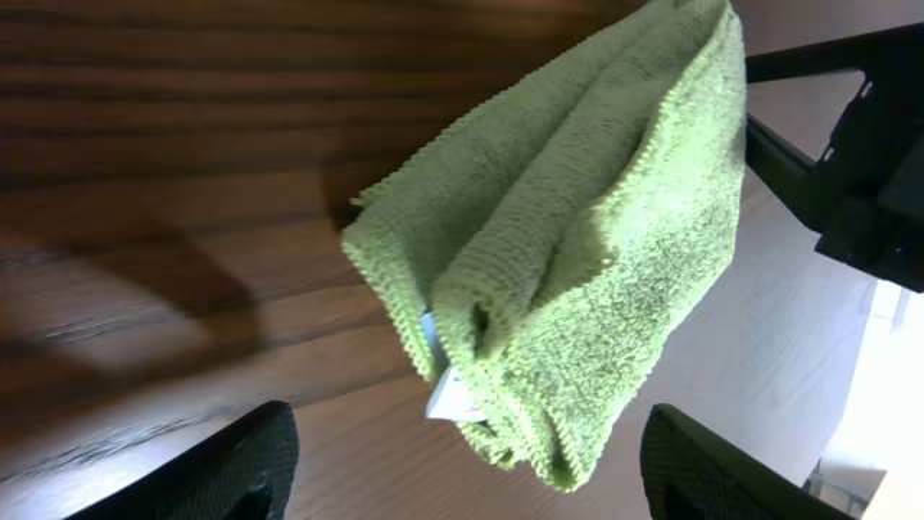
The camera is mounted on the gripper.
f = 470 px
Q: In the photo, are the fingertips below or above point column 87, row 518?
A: In the photo, the fingertips are above point column 87, row 518.
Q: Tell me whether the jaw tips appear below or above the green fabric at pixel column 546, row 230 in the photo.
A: In the photo, the jaw tips are below the green fabric at pixel column 546, row 230.
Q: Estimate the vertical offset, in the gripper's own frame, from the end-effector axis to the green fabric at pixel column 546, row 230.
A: Shift 1.3 in up.
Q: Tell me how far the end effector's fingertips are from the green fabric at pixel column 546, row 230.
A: That's about 1.8 in.
